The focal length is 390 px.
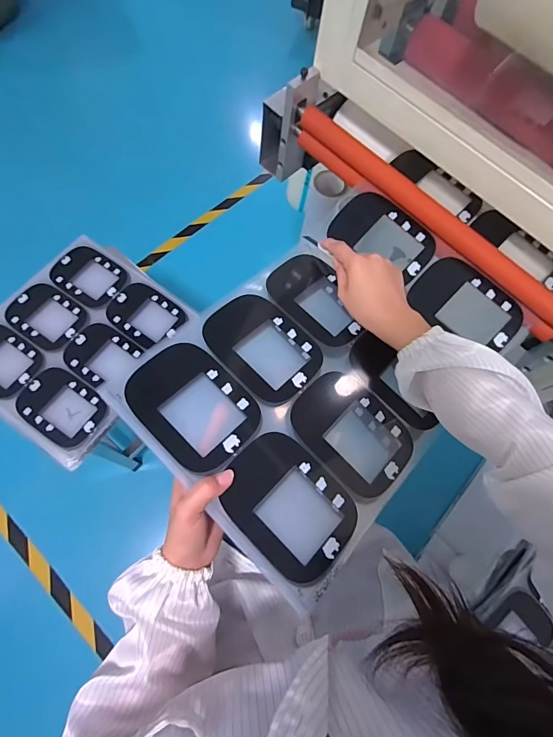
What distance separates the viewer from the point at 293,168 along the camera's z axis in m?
0.594

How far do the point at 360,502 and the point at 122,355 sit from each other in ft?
1.538

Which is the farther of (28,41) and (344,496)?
(28,41)

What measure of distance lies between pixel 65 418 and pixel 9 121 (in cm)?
188.1

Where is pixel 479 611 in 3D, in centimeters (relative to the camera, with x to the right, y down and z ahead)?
(37.5, 45.0, 72.6)

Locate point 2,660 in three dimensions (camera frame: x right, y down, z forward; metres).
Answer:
(-0.946, 1.008, 1.353)

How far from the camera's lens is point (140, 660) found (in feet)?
1.092

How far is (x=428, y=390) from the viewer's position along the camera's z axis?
41.2 centimetres

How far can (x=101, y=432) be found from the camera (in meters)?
0.629

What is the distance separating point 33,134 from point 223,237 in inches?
52.59

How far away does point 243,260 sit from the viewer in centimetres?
124.5

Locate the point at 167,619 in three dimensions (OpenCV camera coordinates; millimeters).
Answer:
(-97, 222, 347)

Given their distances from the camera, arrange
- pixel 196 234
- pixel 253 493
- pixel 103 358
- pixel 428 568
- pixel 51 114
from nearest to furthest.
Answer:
pixel 253 493
pixel 103 358
pixel 428 568
pixel 196 234
pixel 51 114

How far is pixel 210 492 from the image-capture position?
34.5 cm

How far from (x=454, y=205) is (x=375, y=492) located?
0.381m

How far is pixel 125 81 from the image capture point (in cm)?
208.6

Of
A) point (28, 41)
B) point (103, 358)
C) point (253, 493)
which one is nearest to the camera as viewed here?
point (253, 493)

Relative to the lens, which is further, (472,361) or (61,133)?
(61,133)

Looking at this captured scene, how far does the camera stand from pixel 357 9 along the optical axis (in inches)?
16.25

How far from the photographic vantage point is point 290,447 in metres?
0.390

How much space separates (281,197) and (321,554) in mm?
1317

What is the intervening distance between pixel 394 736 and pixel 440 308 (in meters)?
0.405

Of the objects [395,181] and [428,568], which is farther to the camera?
[428,568]
